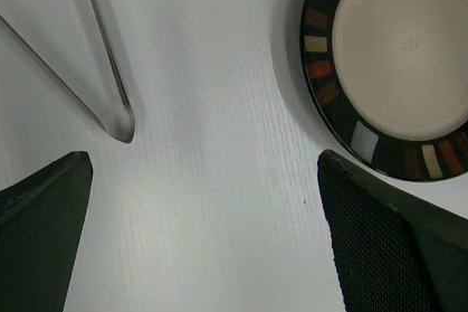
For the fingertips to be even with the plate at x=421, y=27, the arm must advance 8 inches.
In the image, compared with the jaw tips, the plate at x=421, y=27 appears higher.
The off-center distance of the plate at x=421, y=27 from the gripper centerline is 7 inches right.
